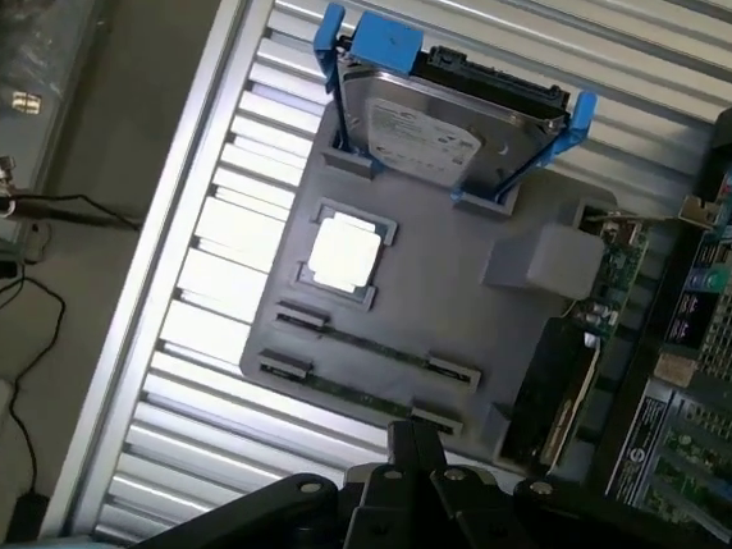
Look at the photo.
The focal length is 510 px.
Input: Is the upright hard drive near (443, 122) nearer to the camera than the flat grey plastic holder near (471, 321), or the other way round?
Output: the upright hard drive
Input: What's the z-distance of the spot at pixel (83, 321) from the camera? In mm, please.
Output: 1243 millimetres
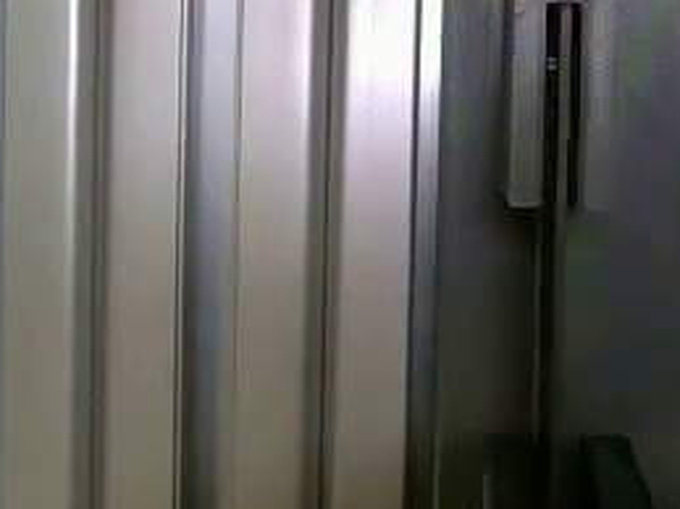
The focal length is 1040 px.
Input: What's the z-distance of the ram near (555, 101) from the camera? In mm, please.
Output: 150 millimetres
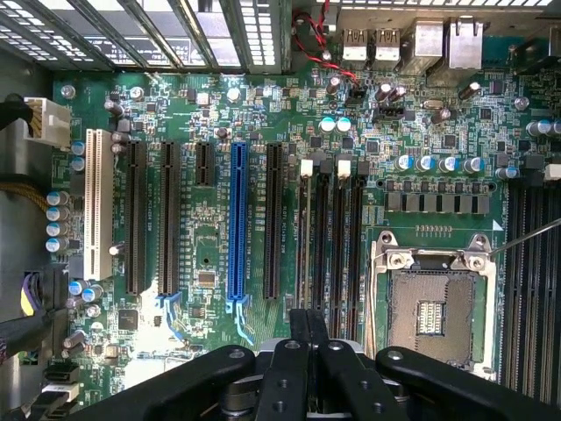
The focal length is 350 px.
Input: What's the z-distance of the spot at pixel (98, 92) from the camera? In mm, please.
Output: 206 millimetres
